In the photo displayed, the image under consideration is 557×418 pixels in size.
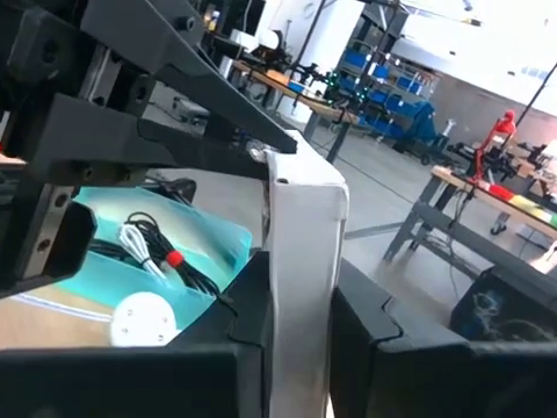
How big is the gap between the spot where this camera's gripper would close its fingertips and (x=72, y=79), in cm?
10.2

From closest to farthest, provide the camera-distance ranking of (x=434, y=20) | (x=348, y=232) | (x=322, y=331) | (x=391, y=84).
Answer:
(x=322, y=331)
(x=348, y=232)
(x=434, y=20)
(x=391, y=84)

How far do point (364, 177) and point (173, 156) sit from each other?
16.431 ft

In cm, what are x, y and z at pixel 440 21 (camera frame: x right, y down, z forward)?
(219.7, -254.9, 518.4)

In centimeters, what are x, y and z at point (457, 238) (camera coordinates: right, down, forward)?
(128.3, 21.2, 275.6)

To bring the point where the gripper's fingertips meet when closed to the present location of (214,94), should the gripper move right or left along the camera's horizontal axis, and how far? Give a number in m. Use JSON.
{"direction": "left", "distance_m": 0.027}

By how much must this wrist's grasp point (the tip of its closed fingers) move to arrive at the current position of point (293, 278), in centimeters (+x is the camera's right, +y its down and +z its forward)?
(-0.3, -0.4, -3.0)

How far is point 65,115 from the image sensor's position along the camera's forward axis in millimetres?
114

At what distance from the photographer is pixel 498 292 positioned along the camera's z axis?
240.3 centimetres

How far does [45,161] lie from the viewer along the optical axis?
0.12 meters

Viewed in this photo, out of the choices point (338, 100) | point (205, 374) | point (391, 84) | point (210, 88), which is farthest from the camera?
point (391, 84)

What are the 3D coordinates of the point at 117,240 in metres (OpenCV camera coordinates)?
(-0.208, 0.041, 0.482)

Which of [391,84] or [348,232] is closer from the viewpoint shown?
[348,232]

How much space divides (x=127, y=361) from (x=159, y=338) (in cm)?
39.1

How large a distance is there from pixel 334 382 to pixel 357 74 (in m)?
5.11

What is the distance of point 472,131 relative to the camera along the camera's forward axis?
520.6 cm

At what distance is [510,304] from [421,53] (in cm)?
415.1

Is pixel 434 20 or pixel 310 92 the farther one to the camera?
pixel 434 20

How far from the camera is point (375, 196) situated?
4.44 meters

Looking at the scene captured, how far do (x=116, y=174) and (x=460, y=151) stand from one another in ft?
11.27

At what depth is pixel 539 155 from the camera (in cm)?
463.9

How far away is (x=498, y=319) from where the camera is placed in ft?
7.85

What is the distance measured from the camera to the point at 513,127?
258.8cm

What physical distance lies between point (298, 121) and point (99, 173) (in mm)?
3577

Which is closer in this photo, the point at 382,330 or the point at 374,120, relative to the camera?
the point at 382,330

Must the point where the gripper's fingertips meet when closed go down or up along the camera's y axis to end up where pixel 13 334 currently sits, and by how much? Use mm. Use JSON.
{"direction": "down", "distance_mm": 101}

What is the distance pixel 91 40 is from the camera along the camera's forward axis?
127 millimetres
